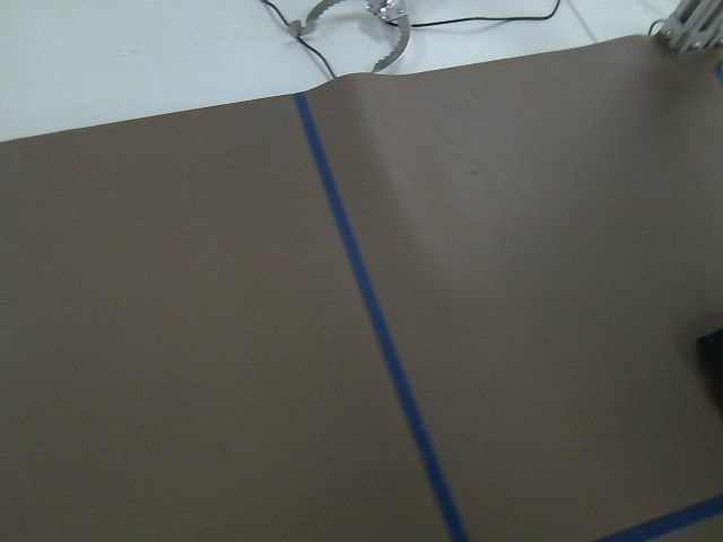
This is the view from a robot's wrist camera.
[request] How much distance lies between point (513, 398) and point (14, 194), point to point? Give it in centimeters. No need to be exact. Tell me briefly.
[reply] Roughly 40 centimeters.
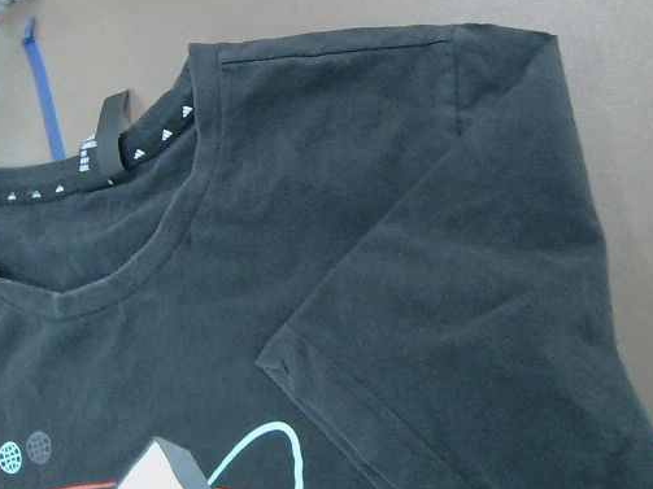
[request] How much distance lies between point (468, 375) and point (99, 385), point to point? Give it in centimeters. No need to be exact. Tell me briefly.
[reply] Roughly 20 centimeters.
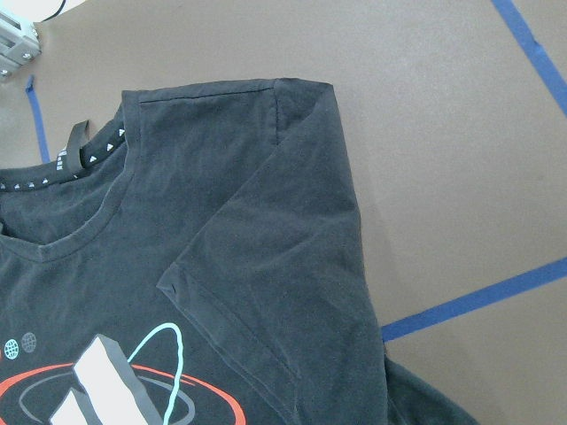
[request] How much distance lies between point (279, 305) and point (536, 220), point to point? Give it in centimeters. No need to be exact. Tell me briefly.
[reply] Roughly 16 centimeters.
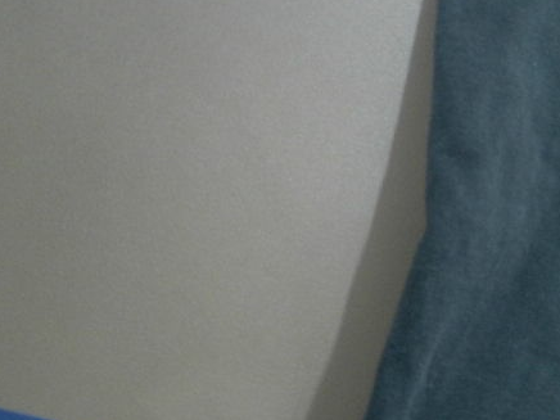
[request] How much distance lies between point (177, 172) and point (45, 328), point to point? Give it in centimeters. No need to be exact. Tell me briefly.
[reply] Roughly 5 centimeters.
